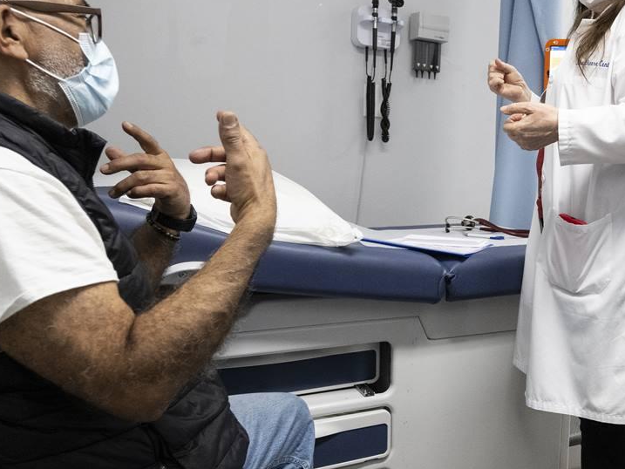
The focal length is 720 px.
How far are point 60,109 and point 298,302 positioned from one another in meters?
0.62

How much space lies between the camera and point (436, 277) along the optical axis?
1.59 metres

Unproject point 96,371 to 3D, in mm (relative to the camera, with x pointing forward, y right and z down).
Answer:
(832, -218, 147)

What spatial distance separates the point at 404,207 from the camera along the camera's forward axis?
286 cm

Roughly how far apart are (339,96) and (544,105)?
1351mm

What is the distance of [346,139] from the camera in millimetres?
2734

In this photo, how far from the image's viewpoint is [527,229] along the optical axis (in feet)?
7.78

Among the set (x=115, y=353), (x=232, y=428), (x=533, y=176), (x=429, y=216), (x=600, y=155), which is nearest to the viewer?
(x=115, y=353)

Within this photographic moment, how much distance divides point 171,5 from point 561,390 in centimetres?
174

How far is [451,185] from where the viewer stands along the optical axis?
9.56ft

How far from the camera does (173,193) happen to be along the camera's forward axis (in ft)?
4.35

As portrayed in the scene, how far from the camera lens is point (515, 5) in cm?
247

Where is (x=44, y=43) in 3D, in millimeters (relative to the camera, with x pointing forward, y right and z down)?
(1069, -329, -243)

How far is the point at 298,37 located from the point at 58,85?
5.41 ft

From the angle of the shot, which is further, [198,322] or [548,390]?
[548,390]

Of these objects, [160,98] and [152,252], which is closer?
[152,252]

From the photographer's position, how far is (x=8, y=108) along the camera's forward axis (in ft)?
3.27

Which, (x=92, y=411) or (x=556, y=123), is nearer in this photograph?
(x=92, y=411)

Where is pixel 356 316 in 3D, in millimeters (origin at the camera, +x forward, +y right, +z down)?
(1622, 102, 183)

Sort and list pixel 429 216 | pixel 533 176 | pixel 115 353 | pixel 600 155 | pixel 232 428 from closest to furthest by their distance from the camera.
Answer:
pixel 115 353 → pixel 232 428 → pixel 600 155 → pixel 533 176 → pixel 429 216

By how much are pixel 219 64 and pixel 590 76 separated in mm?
1396

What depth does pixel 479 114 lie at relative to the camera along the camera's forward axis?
2939mm

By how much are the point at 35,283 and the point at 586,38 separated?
1.23m
